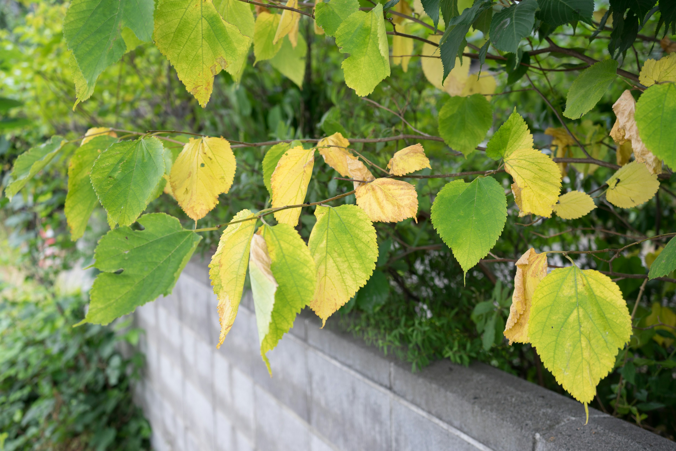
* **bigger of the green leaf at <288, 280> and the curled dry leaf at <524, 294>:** the green leaf
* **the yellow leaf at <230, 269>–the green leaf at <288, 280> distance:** 1.7 in
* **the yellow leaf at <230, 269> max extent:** 3.9 in
